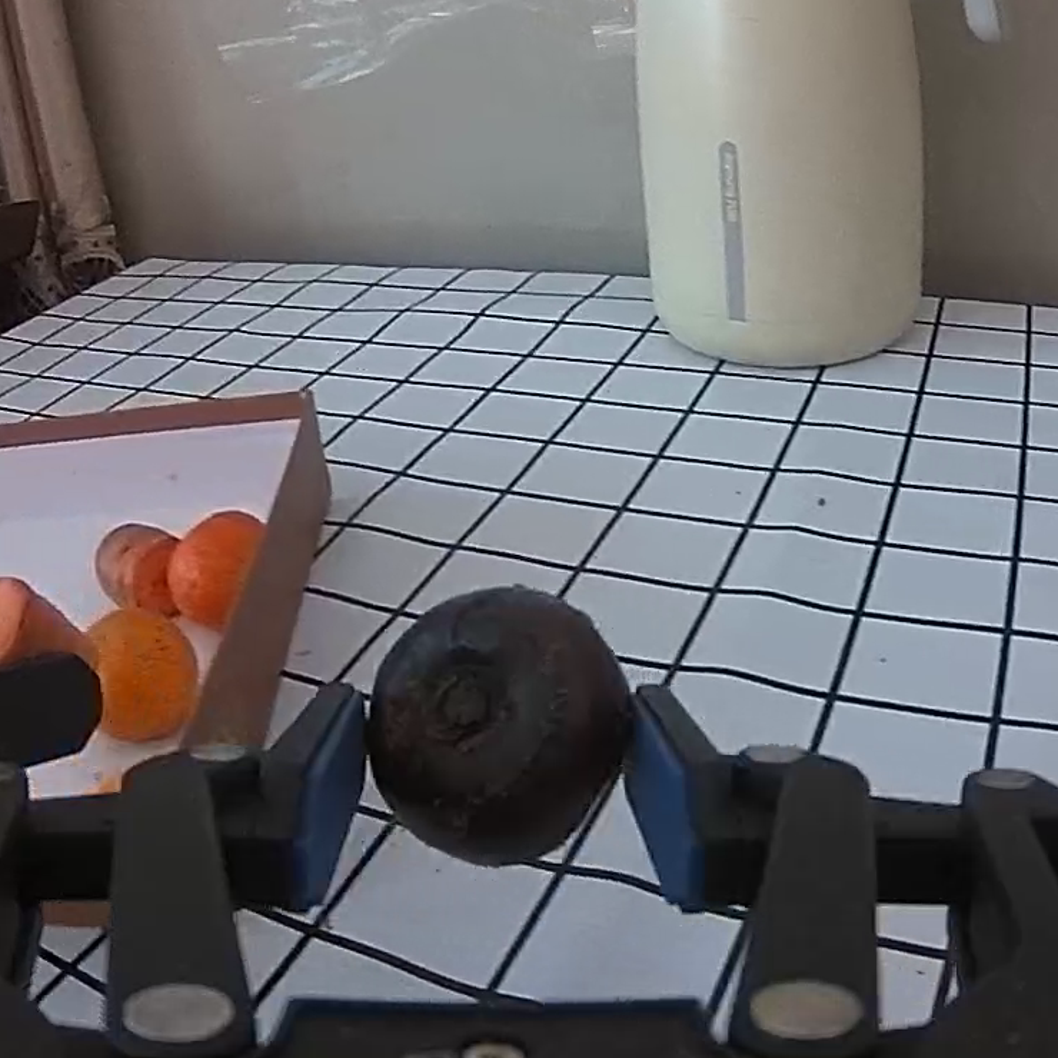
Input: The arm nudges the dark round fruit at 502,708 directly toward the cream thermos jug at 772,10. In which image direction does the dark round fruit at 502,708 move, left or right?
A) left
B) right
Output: B)
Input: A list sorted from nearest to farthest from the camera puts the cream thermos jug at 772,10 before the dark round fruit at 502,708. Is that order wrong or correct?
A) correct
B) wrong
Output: B)
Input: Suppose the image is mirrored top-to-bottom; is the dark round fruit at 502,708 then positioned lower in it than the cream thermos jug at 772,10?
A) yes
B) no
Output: B)
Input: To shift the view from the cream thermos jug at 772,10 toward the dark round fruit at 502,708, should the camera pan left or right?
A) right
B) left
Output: B)
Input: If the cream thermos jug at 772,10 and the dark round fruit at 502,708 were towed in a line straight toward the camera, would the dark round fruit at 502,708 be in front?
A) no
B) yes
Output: B)
